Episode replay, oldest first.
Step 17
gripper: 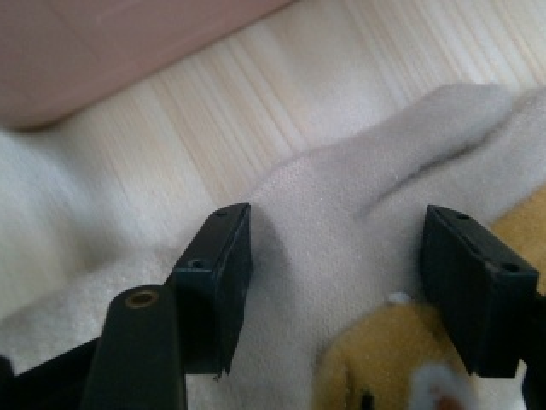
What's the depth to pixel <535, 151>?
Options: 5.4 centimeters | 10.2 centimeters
10.2 centimeters
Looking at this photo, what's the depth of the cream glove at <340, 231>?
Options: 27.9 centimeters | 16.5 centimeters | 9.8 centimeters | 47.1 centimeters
9.8 centimeters
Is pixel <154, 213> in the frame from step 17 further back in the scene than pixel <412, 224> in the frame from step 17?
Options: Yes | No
Yes
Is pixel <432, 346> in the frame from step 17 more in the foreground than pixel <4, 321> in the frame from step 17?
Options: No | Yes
Yes
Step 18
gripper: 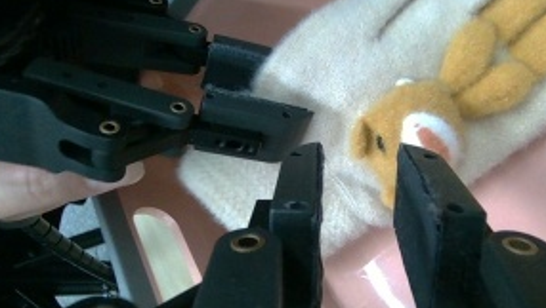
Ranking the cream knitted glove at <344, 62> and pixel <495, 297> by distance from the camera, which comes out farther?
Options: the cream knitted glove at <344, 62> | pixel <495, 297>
the cream knitted glove at <344, 62>
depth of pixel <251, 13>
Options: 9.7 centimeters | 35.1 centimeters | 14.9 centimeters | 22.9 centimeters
22.9 centimeters
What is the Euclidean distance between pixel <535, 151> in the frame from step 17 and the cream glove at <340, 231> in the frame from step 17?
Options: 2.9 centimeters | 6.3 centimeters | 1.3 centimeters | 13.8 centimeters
6.3 centimeters
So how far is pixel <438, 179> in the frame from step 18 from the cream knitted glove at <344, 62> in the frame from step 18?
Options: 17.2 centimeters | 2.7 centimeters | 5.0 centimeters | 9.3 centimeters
9.3 centimeters
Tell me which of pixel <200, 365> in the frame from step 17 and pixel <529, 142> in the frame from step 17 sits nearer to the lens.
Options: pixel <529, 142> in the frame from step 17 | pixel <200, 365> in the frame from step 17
pixel <200, 365> in the frame from step 17
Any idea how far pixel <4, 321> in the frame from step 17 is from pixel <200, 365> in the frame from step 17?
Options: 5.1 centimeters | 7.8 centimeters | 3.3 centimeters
7.8 centimeters
